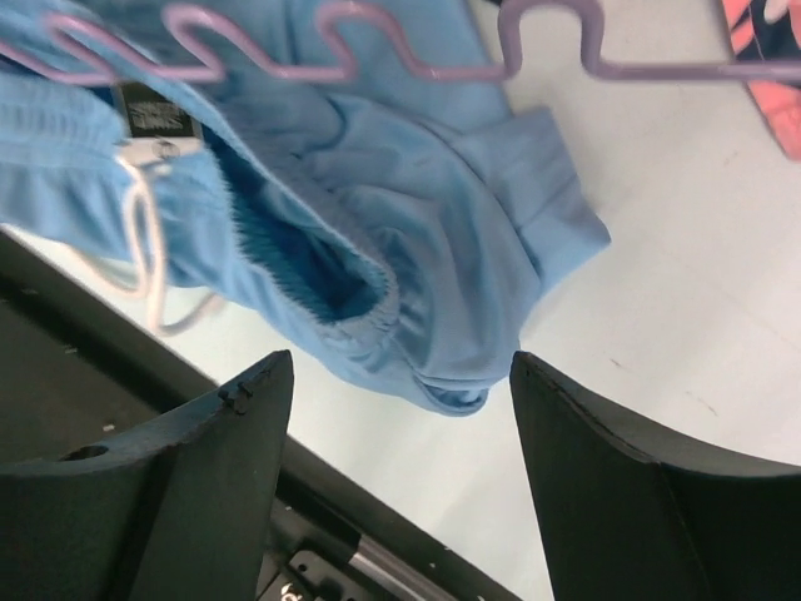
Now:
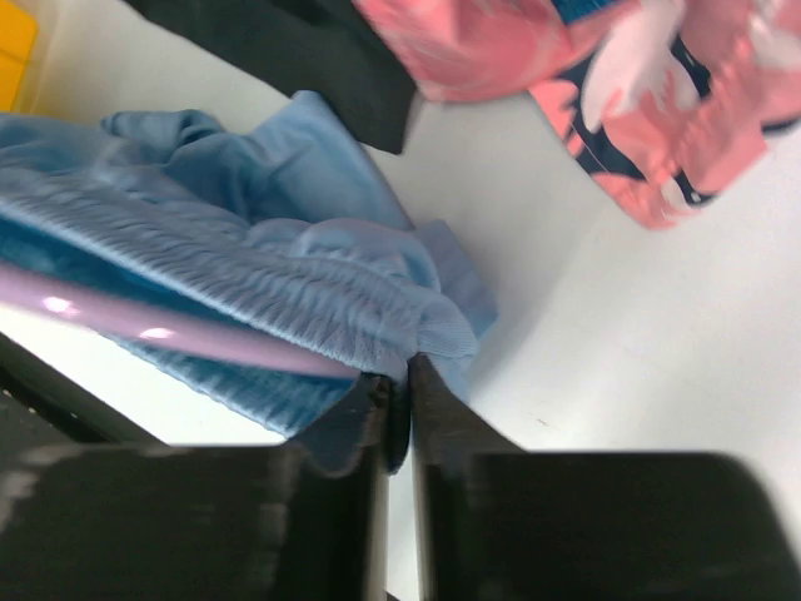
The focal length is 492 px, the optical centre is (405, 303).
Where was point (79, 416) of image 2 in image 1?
[40, 291]
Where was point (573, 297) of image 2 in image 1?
[684, 228]
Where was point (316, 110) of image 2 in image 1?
out of view
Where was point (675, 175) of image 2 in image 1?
out of view
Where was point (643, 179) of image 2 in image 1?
out of view
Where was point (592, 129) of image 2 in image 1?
[771, 18]
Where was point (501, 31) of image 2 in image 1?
out of view
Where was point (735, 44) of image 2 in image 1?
out of view
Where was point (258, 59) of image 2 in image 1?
out of view
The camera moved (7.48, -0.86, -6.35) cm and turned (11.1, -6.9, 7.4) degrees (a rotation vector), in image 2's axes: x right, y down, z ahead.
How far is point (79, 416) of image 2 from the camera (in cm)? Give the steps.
In image 1: (40, 291)
Lens distortion: small
Corrected for the turn = (40, 291) rotated by (-11.1, 6.9, -7.4) degrees = (125, 425)
Disparity in x = 125 − 79 = 46 px
Pixels from centre = 125 − 405 = -280 px
Depth = (focal length × move right − pixels from centre × move ahead) ÷ disparity = (492 × 7.48 − (-280) × (-6.35)) ÷ 46 = (3680.16 − 1778) ÷ 46 = 1902.16 ÷ 46 = 41.4 cm
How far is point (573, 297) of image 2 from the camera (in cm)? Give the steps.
In image 1: (684, 228)
Lens distortion: small
Corrected for the turn = (684, 228) rotated by (-11.1, 6.9, -7.4) degrees = (755, 280)
Disparity in x = 755 − 573 = 182 px
Pixels from centre = 755 − 405 = 350 px
Depth = (focal length × move right − pixels from centre × move ahead) ÷ disparity = (492 × 7.48 − 350 × (-6.35)) ÷ 182 = (3680.16 − (-2222.5)) ÷ 182 = 5902.66 ÷ 182 = 32.4 cm
